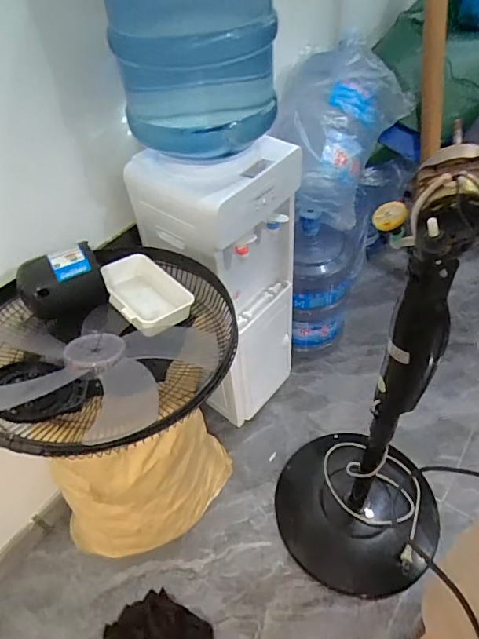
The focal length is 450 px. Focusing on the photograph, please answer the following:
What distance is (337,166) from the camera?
3.693ft

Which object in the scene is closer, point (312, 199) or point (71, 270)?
point (71, 270)

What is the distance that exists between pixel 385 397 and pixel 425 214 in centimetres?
38.3

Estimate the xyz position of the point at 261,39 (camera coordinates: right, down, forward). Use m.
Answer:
(0.032, -0.416, 0.673)

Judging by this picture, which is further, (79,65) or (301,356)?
(301,356)

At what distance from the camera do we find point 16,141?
2.863 feet

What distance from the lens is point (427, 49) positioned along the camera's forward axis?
122.4 cm

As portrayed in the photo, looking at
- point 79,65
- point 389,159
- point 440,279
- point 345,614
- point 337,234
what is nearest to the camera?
point 440,279

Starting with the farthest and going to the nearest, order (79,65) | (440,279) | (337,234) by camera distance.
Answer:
(337,234) → (79,65) → (440,279)

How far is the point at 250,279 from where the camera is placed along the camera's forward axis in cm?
108.2

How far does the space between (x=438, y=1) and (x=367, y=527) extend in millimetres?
1372

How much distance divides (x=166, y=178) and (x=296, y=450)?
0.817 meters

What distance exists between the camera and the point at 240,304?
1126 mm

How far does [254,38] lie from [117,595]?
3.870 feet

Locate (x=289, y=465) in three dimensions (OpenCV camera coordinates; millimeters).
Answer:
(138, 404, 1256)

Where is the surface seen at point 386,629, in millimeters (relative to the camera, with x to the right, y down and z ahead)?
(321, 675, 988)

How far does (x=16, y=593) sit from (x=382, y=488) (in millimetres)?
895

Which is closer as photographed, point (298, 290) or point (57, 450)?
point (57, 450)

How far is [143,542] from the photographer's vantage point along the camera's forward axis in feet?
3.181

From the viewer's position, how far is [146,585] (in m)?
1.079

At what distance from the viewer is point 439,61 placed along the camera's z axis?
1333mm

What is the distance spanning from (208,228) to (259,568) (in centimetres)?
81.4

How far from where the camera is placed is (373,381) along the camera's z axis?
4.757ft
